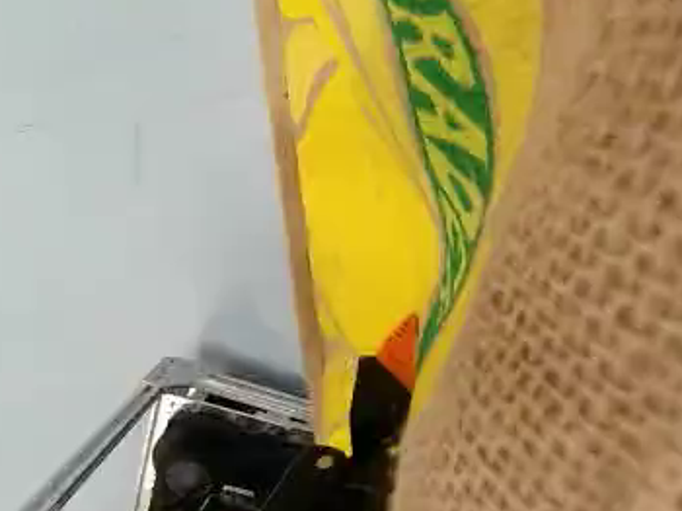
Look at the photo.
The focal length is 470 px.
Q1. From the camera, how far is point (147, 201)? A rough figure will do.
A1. Approximately 638 mm.

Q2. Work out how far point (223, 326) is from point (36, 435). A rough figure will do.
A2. My estimate is 351 mm.

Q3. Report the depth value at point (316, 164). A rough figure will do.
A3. Approximately 240 mm.

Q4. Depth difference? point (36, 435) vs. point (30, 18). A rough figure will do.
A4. It's 177 mm farther away.

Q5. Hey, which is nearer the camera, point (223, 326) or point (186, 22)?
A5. point (186, 22)

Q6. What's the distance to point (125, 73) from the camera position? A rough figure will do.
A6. 596 mm or so.

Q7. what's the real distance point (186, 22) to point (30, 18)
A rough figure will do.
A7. It's about 178 mm.

